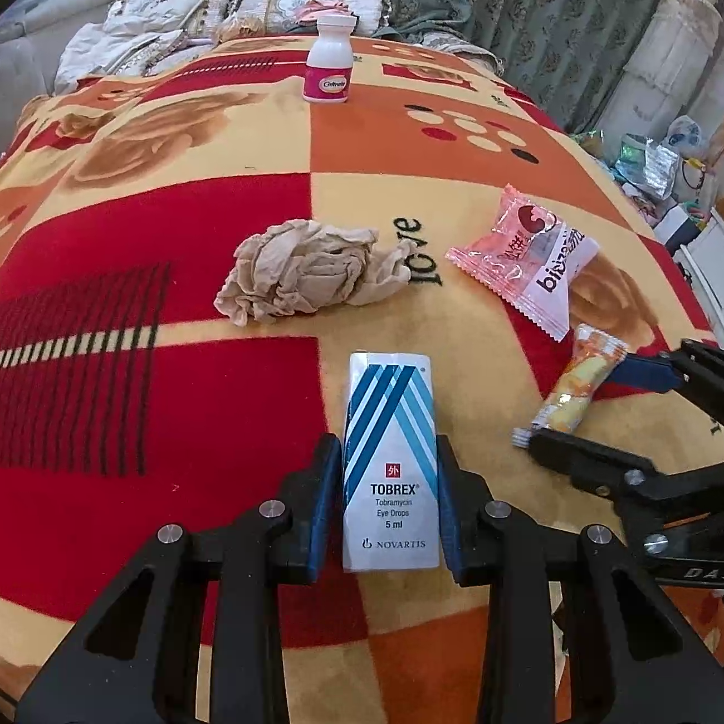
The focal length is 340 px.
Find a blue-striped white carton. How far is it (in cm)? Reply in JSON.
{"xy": [392, 529], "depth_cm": 8.9}
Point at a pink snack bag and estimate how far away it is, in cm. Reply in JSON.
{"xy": [531, 255], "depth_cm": 16.8}
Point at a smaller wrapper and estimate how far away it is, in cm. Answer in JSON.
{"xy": [599, 353], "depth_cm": 14.1}
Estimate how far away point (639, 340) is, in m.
0.193
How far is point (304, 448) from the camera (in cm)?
12.2
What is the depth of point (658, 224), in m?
1.352
